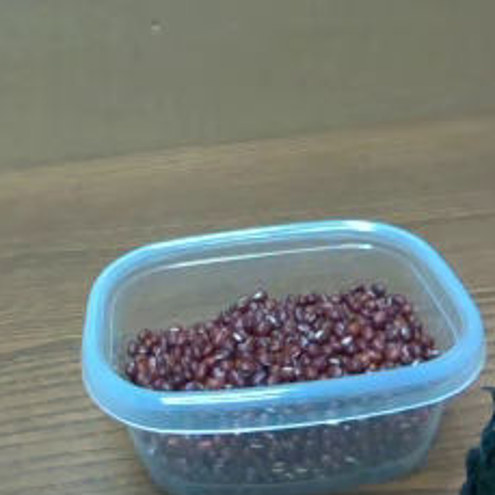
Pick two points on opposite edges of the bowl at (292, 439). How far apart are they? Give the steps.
Physical size ≈ 15.0 cm
Edge pixels: (86, 381), (483, 341)
Apparent size = sqrt((483 - 86)^2 + (381 - 341)^2) = 399 px
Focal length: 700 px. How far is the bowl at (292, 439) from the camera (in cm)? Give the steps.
Distance = focal length * physical size / apparent size = 700 * 15.0 / 399 = 26.3 cm
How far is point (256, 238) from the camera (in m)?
0.346
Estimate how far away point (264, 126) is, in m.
0.636
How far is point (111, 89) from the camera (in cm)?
61.9
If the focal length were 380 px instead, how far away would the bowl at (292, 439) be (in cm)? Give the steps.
Distance = focal length * physical size / apparent size = 380 * 15.0 / 399 = 14.3 cm
